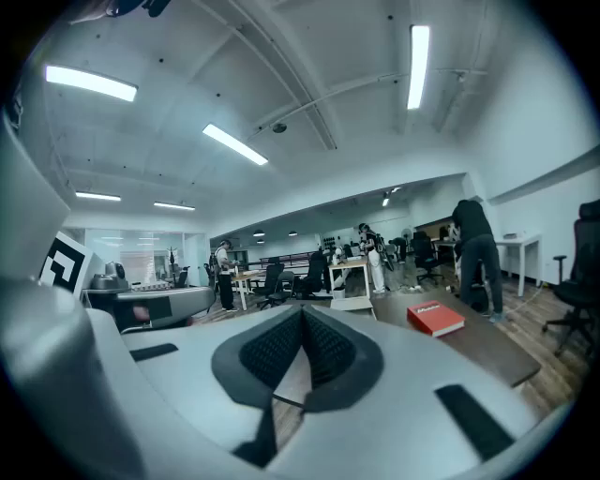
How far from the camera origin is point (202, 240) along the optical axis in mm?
4818

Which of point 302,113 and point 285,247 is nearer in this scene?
point 302,113

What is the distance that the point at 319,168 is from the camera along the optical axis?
306.3 cm

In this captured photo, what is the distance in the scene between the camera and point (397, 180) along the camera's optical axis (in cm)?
230.4

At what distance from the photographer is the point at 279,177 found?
139.86 inches

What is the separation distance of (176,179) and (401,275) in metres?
6.96

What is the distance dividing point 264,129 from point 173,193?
436.2cm

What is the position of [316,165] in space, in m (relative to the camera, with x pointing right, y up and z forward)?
(0.345, 1.688, 3.092)

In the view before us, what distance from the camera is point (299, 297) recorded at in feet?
9.66

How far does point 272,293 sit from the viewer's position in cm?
272.7

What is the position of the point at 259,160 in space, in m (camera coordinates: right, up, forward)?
(-0.737, 1.336, 2.232)

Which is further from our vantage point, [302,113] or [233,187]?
[233,187]

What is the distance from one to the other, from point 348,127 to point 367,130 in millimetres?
444

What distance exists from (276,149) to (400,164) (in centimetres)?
270.1

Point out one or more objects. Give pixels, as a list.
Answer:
- red book [437, 319]

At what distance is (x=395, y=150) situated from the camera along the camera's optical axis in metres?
2.31

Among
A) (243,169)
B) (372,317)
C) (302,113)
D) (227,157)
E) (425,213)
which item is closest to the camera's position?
(372,317)

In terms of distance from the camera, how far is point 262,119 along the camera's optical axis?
2.10 m
